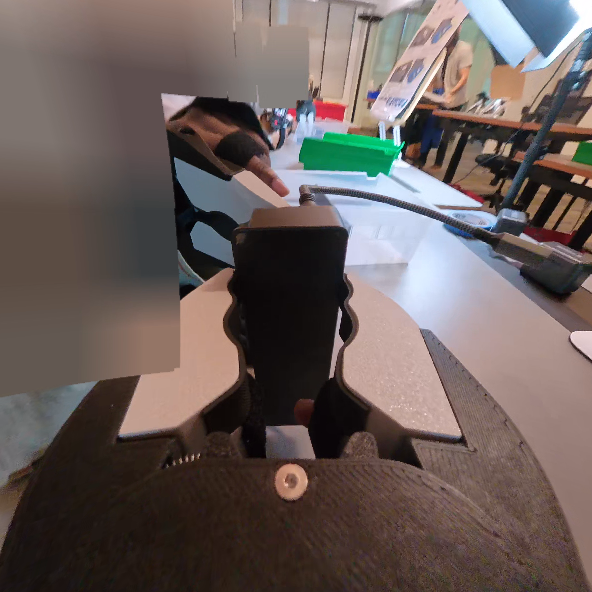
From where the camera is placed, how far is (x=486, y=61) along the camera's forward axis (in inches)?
182.84

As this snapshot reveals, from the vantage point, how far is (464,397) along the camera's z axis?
0.071m

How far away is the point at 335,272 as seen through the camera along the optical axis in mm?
119

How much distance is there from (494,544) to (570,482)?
29.0 cm

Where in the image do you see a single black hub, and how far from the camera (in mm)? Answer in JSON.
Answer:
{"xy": [289, 300], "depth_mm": 127}

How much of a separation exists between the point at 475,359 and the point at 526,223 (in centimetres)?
39.0

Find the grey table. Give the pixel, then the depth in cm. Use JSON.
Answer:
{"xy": [461, 318], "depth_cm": 38.9}

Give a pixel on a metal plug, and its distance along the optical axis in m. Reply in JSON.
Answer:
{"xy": [518, 246], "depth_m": 0.147}

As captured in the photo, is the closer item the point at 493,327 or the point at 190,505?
the point at 190,505

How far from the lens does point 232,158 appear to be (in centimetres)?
18.9

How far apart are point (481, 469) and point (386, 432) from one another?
18 mm

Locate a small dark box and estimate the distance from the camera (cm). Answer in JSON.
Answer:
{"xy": [561, 274], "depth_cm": 44.4}

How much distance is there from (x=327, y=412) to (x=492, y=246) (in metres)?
0.131

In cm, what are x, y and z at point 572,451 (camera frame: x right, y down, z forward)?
(24.3, 13.7, 25.2)

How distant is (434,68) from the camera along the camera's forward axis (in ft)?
2.846

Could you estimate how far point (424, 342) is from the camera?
0.285 ft

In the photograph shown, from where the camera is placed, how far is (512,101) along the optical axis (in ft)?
7.154

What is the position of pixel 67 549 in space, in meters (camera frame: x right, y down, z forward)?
(-0.036, 0.040, 0.044)

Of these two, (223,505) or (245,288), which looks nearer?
(223,505)

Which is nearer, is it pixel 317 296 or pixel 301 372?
pixel 317 296

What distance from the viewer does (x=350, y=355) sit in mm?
82
